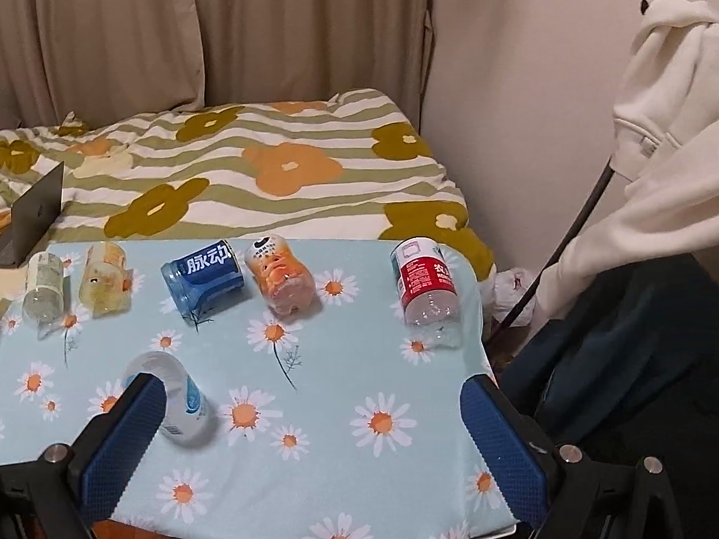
> Answer farther or closer: relative to the camera, which way must the laptop move to reach the blue bottle?
Closer
> left or right: which way must the blue bottle shift to be centred horizontally in the frame?
Right
> Suppose the fingers open to 0.04m. Is the blue bottle narrow enough to slip between them? Reply YES or NO.
NO
